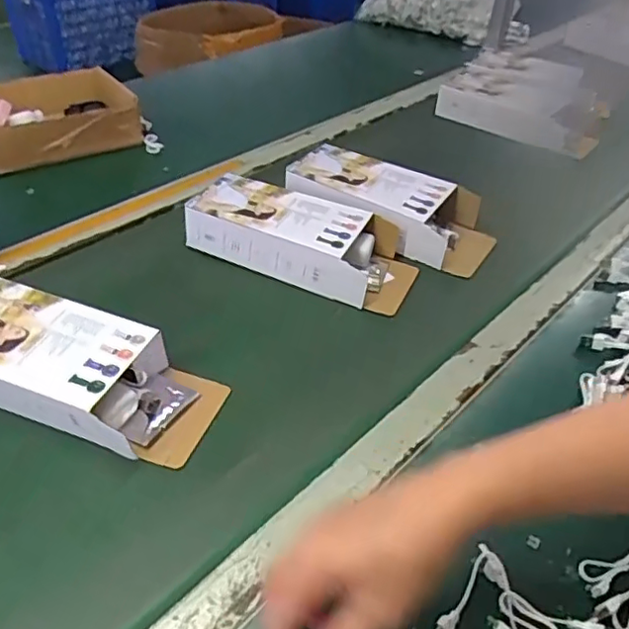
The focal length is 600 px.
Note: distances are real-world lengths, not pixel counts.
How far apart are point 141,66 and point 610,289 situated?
224.1 cm

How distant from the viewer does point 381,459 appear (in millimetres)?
483

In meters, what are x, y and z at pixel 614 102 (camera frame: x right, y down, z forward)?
(0.503, -0.356, 1.006)

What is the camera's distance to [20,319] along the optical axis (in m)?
0.52

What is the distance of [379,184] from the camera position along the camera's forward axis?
0.72 meters

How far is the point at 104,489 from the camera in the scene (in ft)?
1.50

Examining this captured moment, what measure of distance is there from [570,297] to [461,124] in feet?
1.52

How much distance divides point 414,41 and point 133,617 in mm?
1316

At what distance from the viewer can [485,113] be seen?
3.176ft

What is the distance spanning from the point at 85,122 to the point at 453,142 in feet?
1.89

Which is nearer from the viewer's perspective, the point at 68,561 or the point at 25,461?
the point at 68,561

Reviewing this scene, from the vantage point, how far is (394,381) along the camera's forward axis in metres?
0.62

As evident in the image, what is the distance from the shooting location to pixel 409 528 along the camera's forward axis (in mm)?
305

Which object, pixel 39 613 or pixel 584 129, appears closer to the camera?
pixel 39 613

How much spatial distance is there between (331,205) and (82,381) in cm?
34.0

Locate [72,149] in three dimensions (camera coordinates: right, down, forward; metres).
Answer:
(-0.330, -0.225, 0.820)

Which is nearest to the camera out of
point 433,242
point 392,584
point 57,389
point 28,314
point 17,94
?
point 392,584

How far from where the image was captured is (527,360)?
56.3 cm

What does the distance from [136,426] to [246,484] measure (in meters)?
0.10

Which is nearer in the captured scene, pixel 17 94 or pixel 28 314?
pixel 28 314

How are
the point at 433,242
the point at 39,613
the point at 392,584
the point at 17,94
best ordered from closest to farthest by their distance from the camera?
the point at 392,584 → the point at 39,613 → the point at 433,242 → the point at 17,94

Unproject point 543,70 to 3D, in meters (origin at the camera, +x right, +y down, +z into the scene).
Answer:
(0.412, -0.439, 1.080)

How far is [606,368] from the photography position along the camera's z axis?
55.1cm
